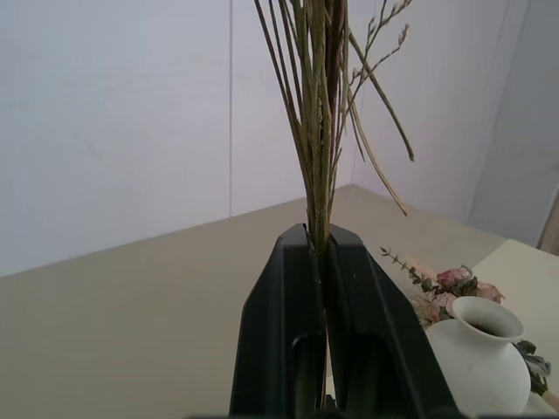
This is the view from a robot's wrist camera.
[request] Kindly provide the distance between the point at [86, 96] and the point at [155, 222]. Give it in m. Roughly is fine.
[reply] Approx. 0.24 m.
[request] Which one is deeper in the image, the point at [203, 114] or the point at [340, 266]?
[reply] The point at [203, 114].
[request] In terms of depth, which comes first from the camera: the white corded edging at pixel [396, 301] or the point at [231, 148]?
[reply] No white corded edging in view.
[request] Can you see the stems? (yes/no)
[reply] Yes.
